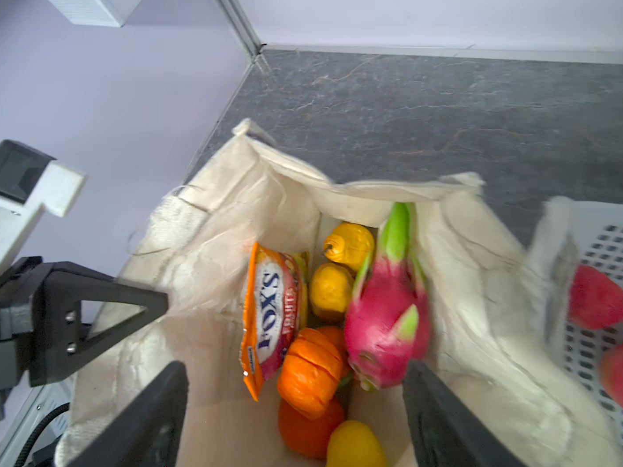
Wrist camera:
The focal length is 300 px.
Q1. Seen from the wrist camera, if the arm fetches the pink dragon fruit near (389, 316) and brings it back to the gripper's starting point, is the trip back a move to the left?
A1. yes

Q2. Suppose the image were accidentally flipped horizontally. Would the pink dragon fruit near (389, 316) then show up to the right or left of the orange foil snack packet near (277, 290)?
A2. left

Q3. Taking the top-left corner as the origin, which would have the maximum y pixel coordinate, the small yellow fruit near (356, 463) or the orange foil snack packet near (277, 290)?
A3. the small yellow fruit

